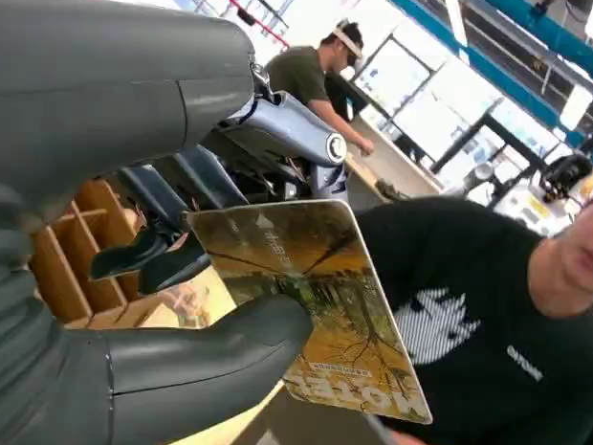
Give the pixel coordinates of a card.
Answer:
(315,304)

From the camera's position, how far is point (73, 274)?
31.9 cm

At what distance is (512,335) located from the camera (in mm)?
601

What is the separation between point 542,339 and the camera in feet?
1.927

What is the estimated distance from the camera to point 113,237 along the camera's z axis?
367 millimetres
